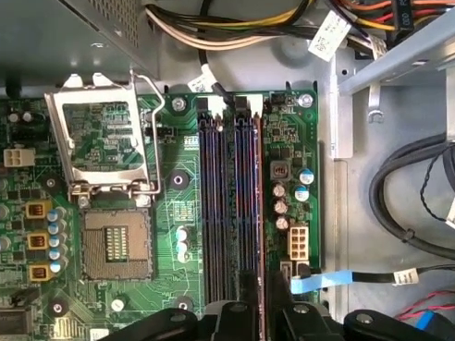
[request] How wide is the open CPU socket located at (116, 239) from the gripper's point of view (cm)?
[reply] 4.0 centimetres.
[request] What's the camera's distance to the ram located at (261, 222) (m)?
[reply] 0.194 metres.
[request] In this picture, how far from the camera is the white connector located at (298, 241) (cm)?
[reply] 20.2 centimetres.
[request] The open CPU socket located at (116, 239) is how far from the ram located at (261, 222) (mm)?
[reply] 86 millimetres.
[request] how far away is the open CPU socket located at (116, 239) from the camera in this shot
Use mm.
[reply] 213 millimetres.
